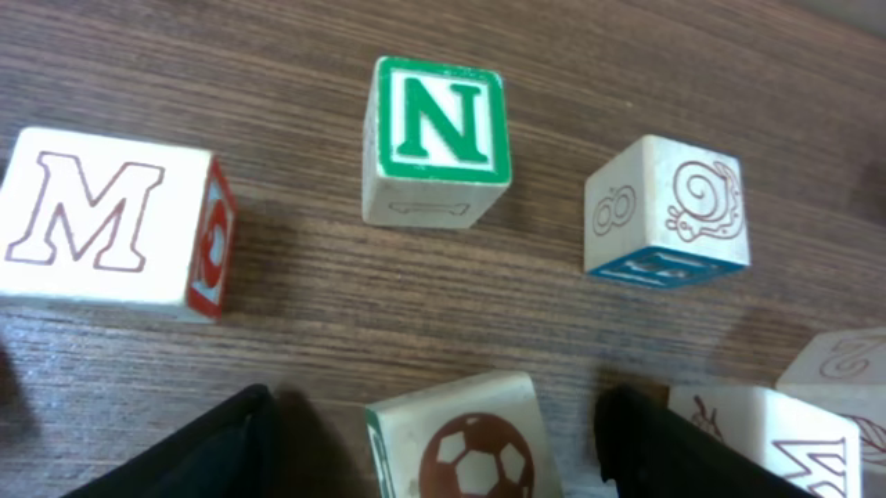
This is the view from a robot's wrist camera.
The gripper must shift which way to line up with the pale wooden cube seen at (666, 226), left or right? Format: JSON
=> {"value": "right"}
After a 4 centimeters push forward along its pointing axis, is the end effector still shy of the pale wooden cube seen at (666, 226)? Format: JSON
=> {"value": false}
